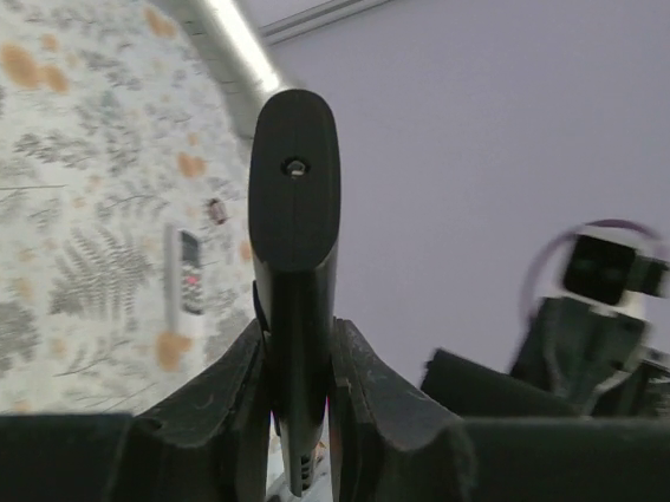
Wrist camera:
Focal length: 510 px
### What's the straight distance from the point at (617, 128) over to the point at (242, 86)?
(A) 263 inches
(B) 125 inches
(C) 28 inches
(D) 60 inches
(C) 28 inches

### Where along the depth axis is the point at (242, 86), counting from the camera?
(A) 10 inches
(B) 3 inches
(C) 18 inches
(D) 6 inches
(A) 10 inches

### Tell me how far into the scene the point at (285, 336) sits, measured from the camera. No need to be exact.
3 inches

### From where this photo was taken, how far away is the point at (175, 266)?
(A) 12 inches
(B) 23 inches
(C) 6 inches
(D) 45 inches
(B) 23 inches

